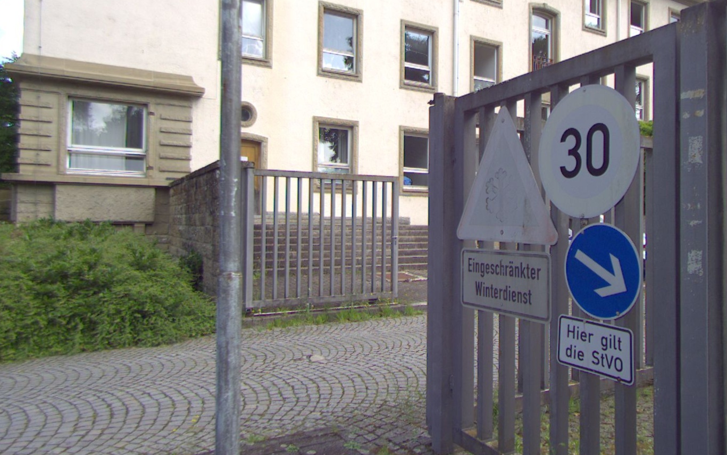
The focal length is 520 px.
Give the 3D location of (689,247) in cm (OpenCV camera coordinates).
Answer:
(119, 7, 184)

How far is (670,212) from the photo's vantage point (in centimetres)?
195

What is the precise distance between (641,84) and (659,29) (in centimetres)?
21

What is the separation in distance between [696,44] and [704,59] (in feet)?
0.20

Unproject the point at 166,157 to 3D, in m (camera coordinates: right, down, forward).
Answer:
(-5.25, -1.81, 14.31)

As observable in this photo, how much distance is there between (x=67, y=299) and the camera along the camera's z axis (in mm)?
7195

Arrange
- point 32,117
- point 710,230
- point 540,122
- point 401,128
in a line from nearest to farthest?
point 710,230 → point 540,122 → point 32,117 → point 401,128

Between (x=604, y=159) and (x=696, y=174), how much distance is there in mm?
415

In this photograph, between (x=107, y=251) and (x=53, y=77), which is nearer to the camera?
(x=107, y=251)

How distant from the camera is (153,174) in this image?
46.6 ft

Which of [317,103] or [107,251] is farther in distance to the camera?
[317,103]

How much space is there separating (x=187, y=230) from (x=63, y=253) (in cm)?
322

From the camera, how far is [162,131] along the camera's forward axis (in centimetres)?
1427

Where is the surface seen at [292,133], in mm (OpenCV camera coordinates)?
(-2124, -2720, 15909)

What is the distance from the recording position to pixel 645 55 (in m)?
2.04

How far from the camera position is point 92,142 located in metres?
13.9

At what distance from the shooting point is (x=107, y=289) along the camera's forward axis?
7302mm

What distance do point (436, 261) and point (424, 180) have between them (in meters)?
0.53

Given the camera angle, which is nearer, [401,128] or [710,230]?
[710,230]

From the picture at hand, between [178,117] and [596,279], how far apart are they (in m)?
11.5

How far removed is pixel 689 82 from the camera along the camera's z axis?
1858 millimetres

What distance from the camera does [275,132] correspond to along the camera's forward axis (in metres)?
15.7

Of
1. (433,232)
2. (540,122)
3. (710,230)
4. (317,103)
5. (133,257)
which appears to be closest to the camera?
(710,230)
